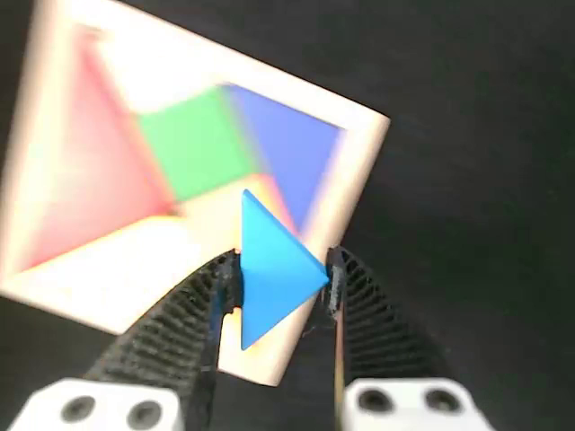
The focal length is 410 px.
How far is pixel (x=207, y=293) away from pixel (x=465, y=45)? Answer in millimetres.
134
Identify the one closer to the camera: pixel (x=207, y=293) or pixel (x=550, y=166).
pixel (x=207, y=293)
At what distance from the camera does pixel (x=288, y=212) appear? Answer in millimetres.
163
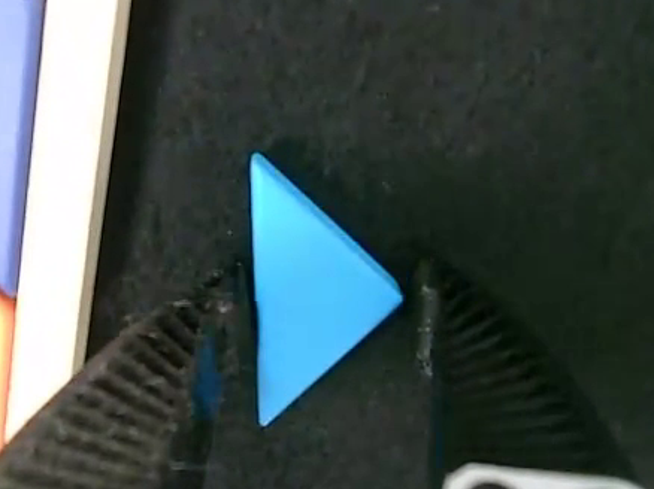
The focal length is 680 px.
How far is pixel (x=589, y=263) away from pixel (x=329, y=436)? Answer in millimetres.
57
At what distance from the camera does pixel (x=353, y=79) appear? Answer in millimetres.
106
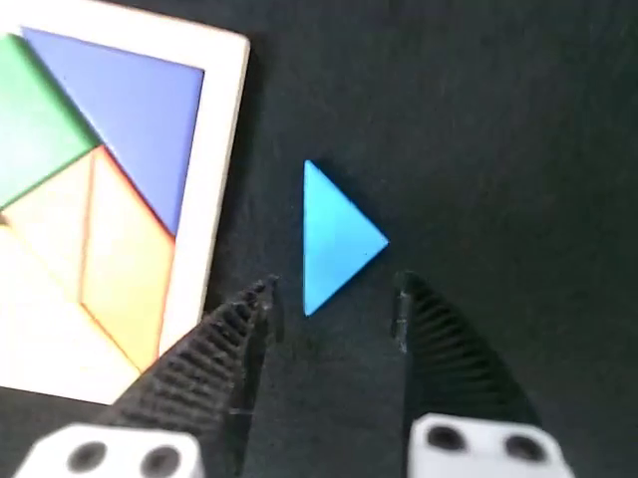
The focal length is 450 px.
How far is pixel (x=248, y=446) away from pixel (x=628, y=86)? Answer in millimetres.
172
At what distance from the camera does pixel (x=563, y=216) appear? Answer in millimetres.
145
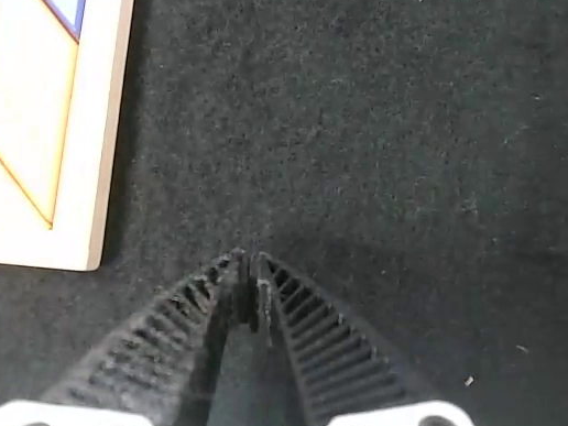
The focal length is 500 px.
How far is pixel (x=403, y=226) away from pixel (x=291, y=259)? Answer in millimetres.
32
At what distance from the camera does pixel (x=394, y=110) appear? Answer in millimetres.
137
